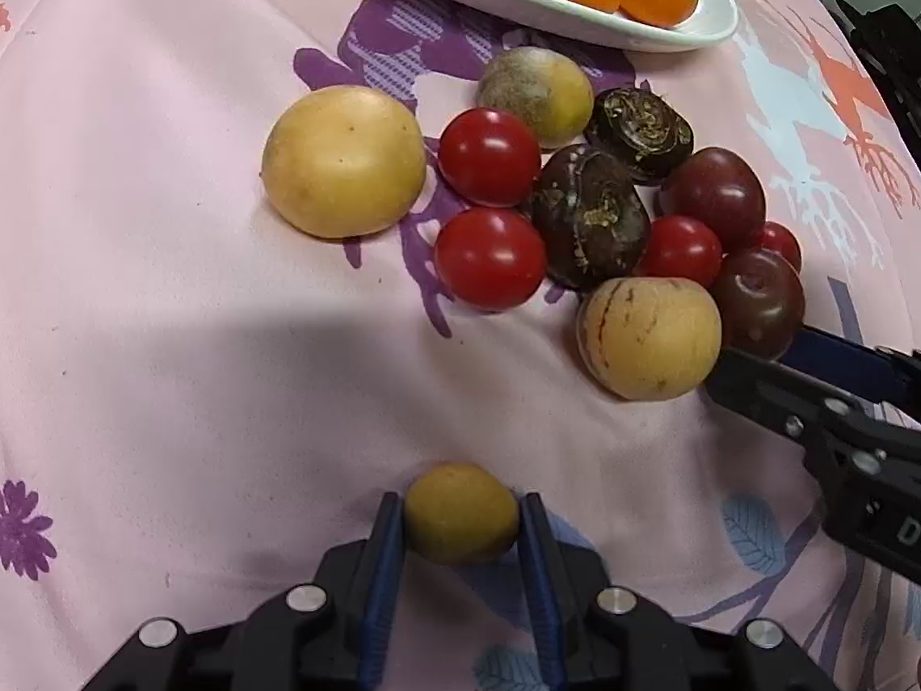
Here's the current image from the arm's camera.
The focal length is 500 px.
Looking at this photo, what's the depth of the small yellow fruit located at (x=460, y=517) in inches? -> about 4.3 inches
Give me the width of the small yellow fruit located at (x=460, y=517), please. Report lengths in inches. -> about 1.1 inches
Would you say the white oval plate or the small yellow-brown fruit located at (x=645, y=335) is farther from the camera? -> the white oval plate
